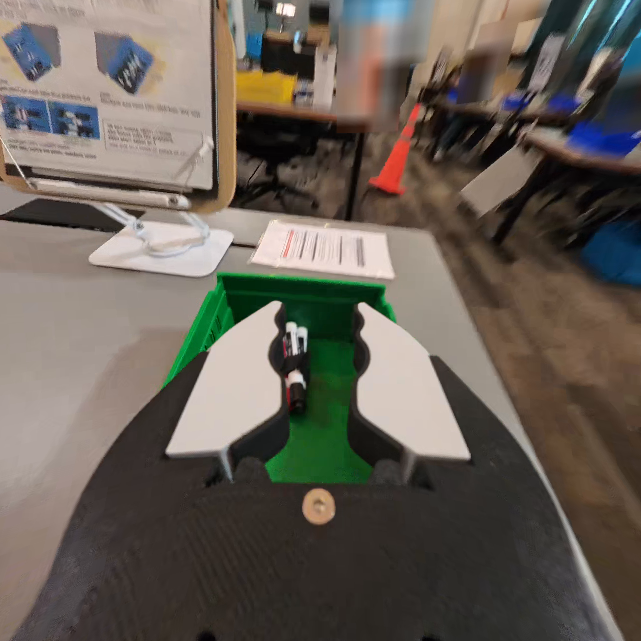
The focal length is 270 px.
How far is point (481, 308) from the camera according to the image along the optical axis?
63.45 inches

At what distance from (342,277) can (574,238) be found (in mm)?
2796

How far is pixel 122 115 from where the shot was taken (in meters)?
0.344

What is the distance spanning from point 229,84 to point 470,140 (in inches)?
188.59

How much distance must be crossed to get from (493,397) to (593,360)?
1.564 meters

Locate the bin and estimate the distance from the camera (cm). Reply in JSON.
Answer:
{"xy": [301, 287], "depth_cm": 34.4}

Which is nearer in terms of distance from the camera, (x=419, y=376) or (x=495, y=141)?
(x=419, y=376)

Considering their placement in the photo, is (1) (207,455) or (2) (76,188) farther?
(2) (76,188)

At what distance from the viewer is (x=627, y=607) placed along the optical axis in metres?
0.742

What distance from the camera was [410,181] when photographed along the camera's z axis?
320.0cm

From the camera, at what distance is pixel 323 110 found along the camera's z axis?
1435 millimetres

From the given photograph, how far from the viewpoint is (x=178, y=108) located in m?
0.341

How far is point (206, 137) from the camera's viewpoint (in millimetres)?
352

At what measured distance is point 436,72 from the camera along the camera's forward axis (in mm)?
3760

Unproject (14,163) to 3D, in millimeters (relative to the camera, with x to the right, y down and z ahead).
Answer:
(-414, -213, 364)

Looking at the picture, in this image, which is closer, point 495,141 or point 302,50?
point 302,50

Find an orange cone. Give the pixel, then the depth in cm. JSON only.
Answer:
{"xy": [399, 152], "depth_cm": 263.7}

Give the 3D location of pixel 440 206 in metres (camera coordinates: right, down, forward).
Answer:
(1.215, -1.157, 2.721)

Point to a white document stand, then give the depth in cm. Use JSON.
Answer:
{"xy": [163, 245], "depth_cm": 52.1}

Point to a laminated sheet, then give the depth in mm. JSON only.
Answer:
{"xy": [322, 249], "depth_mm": 585}

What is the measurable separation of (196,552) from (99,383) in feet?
1.223
